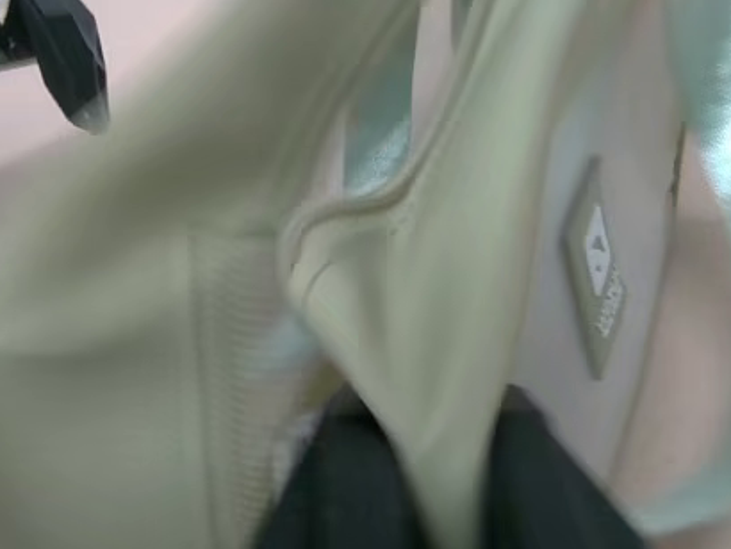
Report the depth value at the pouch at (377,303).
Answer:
8.3cm
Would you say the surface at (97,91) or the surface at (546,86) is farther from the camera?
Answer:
the surface at (97,91)
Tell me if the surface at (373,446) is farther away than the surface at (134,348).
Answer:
no
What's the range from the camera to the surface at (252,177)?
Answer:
10.6cm
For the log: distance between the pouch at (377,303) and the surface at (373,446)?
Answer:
2.0cm
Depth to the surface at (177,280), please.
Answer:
10.1cm
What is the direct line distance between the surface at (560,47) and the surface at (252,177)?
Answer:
4.7cm
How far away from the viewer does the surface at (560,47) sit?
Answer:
10.0cm
